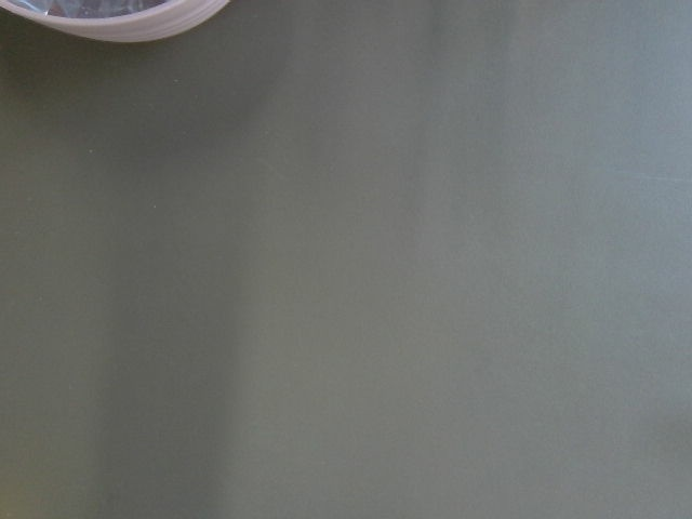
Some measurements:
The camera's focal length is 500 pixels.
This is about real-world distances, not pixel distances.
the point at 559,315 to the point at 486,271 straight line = 6.0 centimetres.
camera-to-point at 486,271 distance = 34.6 centimetres.
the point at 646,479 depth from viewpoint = 35.1 centimetres.
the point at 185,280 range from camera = 34.1 centimetres.
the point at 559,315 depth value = 34.8 centimetres.
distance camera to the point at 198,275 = 34.1 centimetres.
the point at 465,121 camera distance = 34.4 centimetres.
